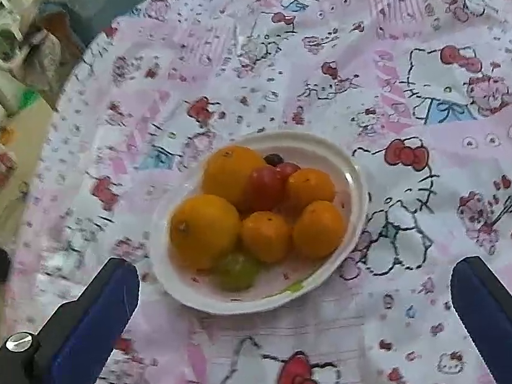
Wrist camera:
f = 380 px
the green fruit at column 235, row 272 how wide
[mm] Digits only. 33
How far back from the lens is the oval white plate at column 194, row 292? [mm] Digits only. 284
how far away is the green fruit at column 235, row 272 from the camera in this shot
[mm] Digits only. 285
